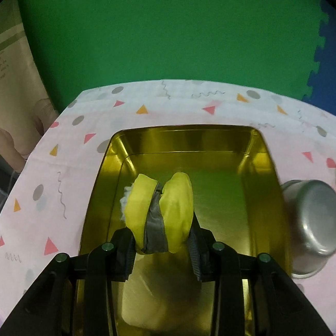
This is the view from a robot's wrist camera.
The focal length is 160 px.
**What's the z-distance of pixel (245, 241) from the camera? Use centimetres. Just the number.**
13.6

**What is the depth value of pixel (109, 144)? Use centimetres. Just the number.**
17.0

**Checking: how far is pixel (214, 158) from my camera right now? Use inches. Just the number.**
7.7

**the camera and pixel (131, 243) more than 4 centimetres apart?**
yep

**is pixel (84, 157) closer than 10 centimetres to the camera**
nope

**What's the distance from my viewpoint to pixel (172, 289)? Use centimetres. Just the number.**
12.0

